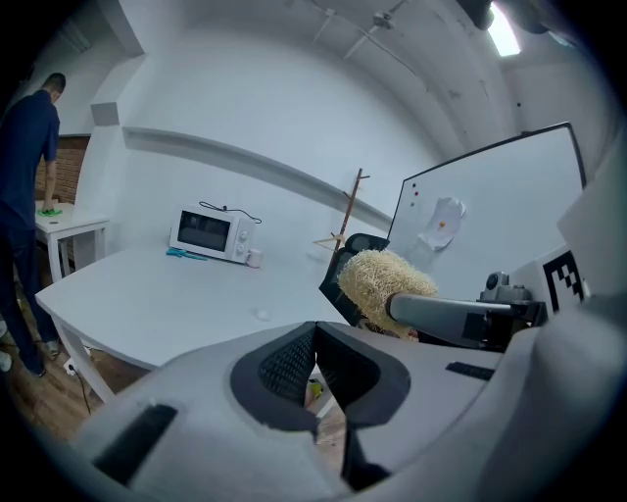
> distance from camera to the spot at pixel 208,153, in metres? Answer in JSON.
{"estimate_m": 0.92}
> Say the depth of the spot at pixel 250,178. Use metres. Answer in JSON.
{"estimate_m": 1.10}
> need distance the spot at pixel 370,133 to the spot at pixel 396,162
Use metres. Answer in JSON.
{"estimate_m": 0.46}
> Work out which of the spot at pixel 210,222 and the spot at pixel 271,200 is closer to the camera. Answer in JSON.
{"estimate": "spot at pixel 210,222"}
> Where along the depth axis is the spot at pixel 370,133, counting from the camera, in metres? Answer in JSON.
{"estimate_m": 1.27}
